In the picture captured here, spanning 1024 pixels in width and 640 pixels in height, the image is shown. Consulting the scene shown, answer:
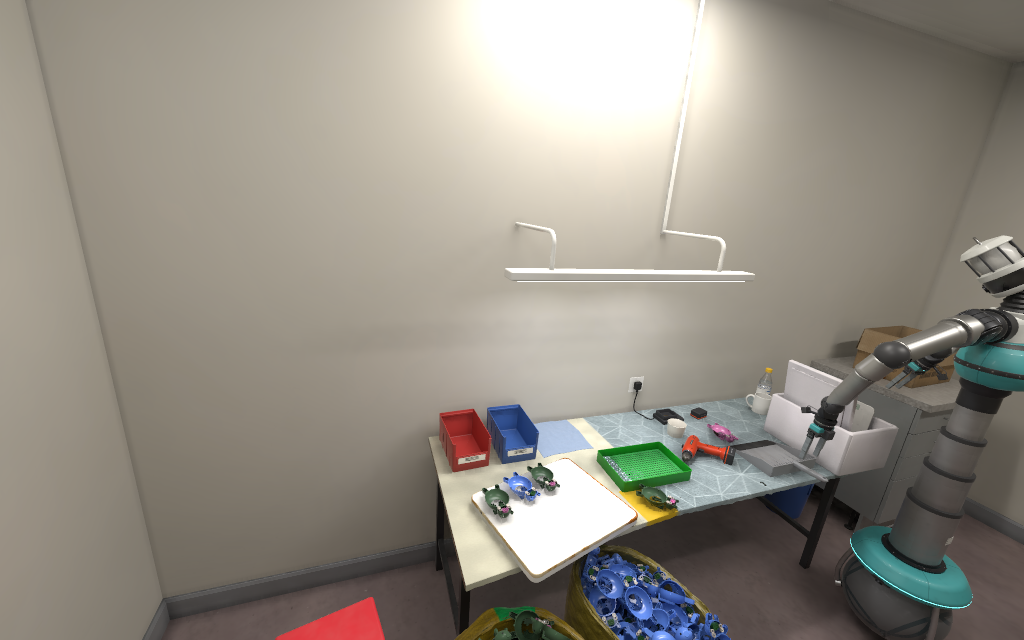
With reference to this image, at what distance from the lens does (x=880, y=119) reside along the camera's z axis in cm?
206.0

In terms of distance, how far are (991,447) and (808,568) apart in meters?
1.49

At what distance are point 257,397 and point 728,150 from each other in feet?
7.21

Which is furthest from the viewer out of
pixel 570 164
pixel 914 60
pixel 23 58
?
pixel 914 60

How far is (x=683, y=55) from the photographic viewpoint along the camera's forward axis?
161.7 centimetres

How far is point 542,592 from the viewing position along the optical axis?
1799mm

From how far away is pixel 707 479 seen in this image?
1.56m

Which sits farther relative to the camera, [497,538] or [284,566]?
[284,566]

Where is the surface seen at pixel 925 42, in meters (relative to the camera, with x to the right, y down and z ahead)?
(2.065, -1.386, 2.011)

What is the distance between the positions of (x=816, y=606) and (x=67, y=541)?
2.78 m

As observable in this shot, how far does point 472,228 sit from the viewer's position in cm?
154.0

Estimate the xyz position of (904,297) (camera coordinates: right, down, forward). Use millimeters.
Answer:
(2498, -143, 2562)

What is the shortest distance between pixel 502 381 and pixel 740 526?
5.486 feet

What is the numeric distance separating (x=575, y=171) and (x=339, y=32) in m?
0.91

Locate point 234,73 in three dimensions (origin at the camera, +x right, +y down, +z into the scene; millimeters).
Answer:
(-815, -724, 1182)

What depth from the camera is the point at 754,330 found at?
2.20m

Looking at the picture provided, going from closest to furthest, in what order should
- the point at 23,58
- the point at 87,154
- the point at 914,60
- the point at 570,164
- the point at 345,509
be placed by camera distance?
the point at 23,58
the point at 87,154
the point at 570,164
the point at 345,509
the point at 914,60

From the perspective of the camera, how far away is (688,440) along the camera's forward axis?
173.8 centimetres

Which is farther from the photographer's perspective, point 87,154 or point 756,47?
point 756,47

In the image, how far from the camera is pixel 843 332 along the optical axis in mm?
2462

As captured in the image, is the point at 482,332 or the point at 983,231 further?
the point at 983,231

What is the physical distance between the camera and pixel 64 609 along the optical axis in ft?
3.52

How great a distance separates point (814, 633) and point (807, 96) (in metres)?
2.37
